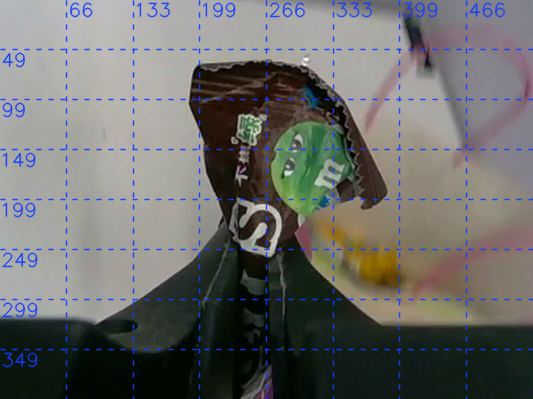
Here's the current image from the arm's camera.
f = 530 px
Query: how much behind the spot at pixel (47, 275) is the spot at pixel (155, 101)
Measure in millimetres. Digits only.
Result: 112
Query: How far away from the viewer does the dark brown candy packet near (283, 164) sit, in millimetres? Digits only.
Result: 119
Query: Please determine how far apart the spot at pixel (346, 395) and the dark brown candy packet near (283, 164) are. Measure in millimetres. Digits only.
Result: 86
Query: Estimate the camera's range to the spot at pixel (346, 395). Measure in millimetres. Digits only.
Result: 36
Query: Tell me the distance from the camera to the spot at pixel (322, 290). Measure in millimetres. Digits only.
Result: 94
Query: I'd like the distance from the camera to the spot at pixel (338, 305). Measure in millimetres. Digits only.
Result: 87
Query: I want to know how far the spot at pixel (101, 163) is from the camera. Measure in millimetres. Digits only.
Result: 571
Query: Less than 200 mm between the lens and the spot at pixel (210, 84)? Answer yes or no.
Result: yes
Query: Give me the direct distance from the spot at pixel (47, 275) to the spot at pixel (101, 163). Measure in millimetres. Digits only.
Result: 132
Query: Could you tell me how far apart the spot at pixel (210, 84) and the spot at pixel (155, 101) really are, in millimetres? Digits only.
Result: 523
